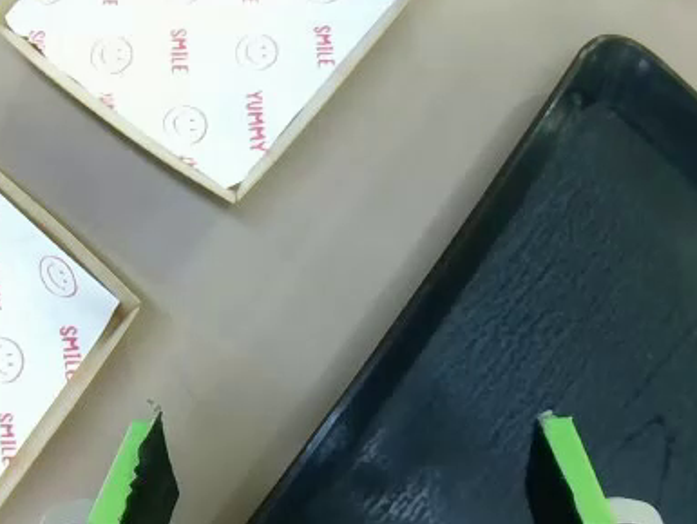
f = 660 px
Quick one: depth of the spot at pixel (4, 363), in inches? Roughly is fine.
9 in.
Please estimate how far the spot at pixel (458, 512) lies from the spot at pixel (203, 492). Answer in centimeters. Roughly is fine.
roughly 10 cm
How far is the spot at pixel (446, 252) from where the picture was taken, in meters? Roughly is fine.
About 0.24 m from the camera.
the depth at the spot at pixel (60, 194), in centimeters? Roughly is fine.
It's roughly 24 cm from the lens.
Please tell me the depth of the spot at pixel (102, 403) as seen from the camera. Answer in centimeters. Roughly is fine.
Around 24 cm.
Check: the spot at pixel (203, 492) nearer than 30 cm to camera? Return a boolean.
true
